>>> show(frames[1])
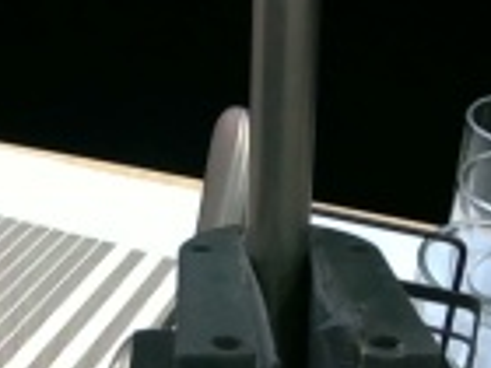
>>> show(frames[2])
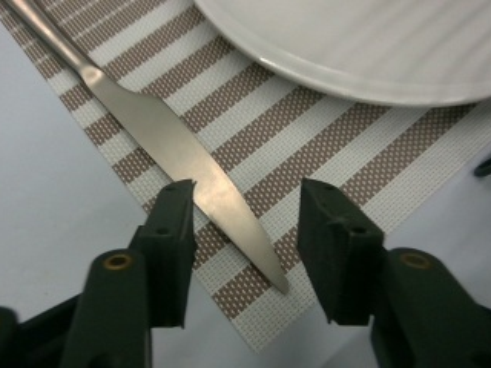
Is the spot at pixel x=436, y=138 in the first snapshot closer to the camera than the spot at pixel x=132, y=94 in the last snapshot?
No
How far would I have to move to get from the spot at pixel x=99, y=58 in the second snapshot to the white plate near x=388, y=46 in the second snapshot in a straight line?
5.3 inches
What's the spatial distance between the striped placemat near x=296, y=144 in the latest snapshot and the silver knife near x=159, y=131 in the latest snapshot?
2.3 inches
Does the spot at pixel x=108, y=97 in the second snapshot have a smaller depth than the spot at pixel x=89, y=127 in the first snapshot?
Yes
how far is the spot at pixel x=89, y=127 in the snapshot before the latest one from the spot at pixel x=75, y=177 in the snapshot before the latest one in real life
34.7 inches
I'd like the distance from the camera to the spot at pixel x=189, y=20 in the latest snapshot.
6.4 inches
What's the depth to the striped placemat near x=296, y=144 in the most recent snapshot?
5.6 inches
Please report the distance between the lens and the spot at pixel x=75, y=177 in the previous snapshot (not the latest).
22.4 inches
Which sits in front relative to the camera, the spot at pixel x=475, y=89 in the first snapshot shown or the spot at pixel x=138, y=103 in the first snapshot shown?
The spot at pixel x=475, y=89 in the first snapshot shown
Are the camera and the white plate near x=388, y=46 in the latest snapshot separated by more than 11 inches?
No
